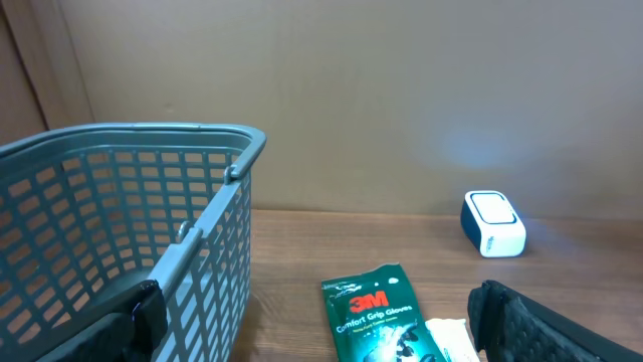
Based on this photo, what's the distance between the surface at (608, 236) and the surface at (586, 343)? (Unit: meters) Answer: 0.847 m
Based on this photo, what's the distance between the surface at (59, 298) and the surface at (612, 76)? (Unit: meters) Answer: 0.984 m
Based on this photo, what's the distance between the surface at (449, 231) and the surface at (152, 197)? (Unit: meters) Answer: 0.588 m
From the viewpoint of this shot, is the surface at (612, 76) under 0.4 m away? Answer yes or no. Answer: no
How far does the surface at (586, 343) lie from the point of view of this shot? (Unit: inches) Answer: 2.4 in
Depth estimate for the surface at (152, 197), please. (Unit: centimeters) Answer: 51.8 cm
